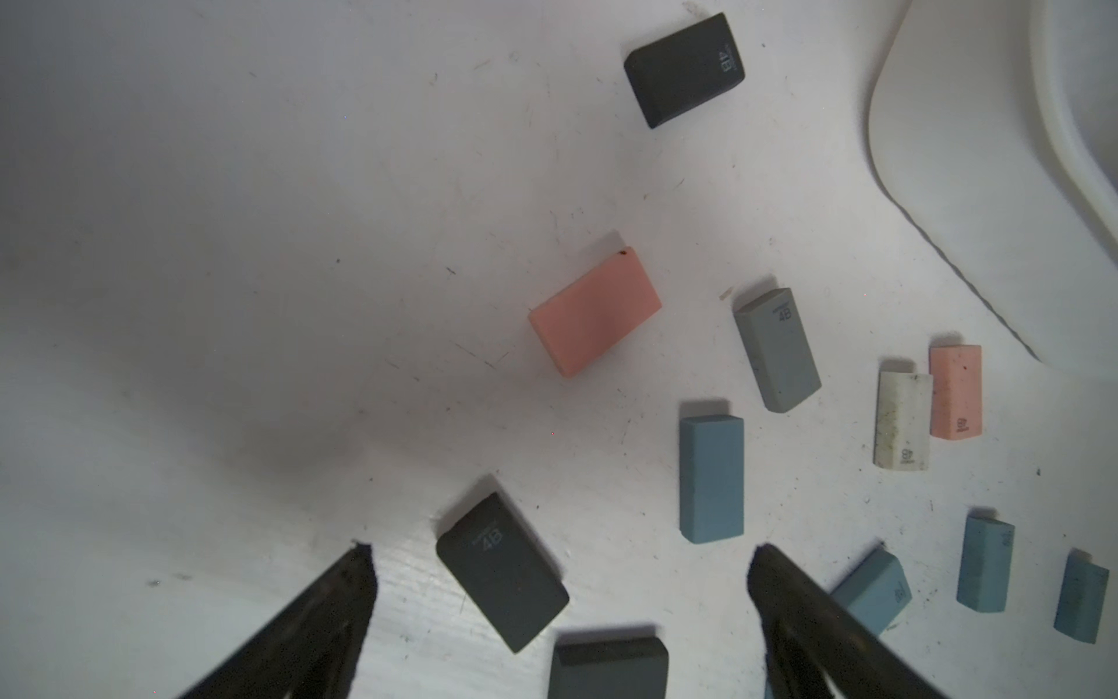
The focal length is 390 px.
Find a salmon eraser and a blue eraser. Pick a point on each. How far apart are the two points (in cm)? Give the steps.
Salmon eraser: pixel (600, 309), depth ≈ 13.9 cm
Blue eraser: pixel (712, 435), depth ≈ 15.4 cm
Difference in the image plane ≈ 6.4 cm
Depth difference = 15.4 − 13.9 = 1.5 cm
Total distance = √(difference in the image plane² + depth difference²) = √(6.4² + 1.5²) = 6.6 cm
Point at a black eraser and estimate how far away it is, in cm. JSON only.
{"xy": [685, 69], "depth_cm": 14.7}
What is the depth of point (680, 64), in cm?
14.6
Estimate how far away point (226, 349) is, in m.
0.114
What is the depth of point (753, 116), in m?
0.168
